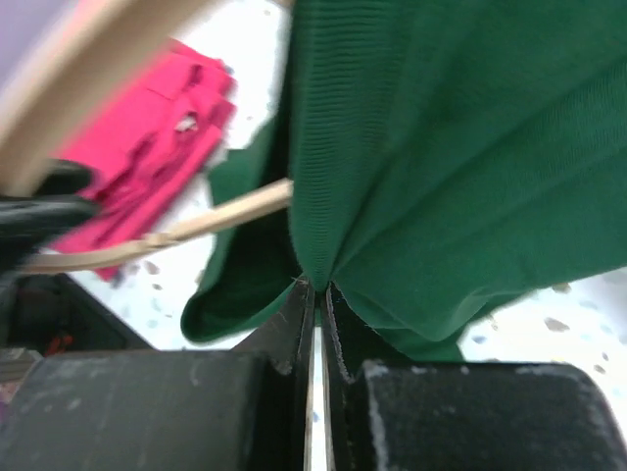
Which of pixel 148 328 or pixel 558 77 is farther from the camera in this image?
pixel 148 328

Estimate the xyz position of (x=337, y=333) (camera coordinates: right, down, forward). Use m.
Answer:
(0.004, 0.022, 0.094)

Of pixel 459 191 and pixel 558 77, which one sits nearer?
pixel 558 77

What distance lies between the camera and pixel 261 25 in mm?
473

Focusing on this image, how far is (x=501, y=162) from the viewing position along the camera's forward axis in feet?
0.477

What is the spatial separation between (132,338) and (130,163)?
18.9 cm

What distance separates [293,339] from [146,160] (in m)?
0.398

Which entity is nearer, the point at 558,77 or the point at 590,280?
the point at 558,77

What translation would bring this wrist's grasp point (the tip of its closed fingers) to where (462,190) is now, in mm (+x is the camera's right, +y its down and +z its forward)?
(57, -38, 2)

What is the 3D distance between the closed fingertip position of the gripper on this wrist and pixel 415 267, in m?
0.047

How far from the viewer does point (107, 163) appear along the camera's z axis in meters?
0.418

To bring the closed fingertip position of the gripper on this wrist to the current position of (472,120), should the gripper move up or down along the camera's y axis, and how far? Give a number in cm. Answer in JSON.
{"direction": "up", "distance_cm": 6.0}

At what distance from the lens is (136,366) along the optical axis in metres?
0.034

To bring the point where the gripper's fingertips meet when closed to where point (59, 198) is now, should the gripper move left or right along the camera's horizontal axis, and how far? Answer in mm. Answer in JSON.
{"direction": "left", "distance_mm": 89}

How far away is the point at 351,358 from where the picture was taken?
7.9 centimetres

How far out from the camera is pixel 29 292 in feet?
1.299

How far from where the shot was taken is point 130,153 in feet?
1.372

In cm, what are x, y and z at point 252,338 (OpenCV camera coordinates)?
(-1.6, 2.2, 8.9)

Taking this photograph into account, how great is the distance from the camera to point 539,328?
1.142 feet

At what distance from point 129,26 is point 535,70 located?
0.116 m

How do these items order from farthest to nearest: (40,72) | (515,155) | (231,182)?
(231,182) → (515,155) → (40,72)

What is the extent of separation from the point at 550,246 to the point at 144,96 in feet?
1.431

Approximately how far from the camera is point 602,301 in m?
0.343

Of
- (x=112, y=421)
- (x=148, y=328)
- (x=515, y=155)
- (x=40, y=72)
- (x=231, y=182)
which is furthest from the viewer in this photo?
(x=148, y=328)

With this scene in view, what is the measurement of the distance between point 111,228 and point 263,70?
0.822 feet

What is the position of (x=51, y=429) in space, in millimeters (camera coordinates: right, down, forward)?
(-22, 15, 30)

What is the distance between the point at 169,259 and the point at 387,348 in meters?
0.390
